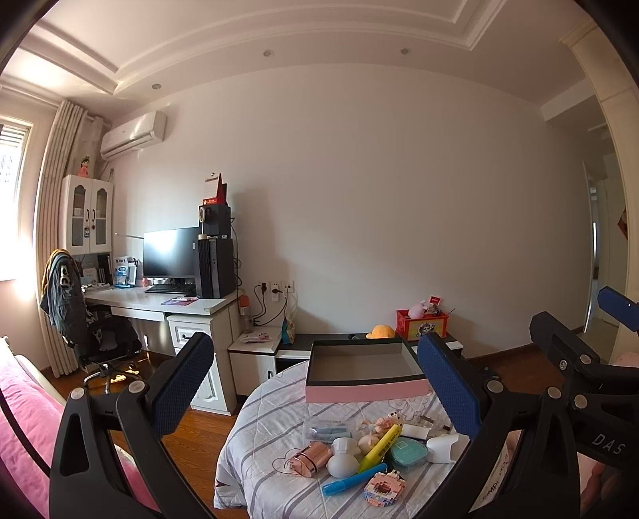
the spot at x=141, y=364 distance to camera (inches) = 68.0
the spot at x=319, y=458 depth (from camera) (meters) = 0.285
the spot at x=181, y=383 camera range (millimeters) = 74
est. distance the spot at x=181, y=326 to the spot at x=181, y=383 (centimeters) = 136.6
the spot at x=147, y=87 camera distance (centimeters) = 143.8
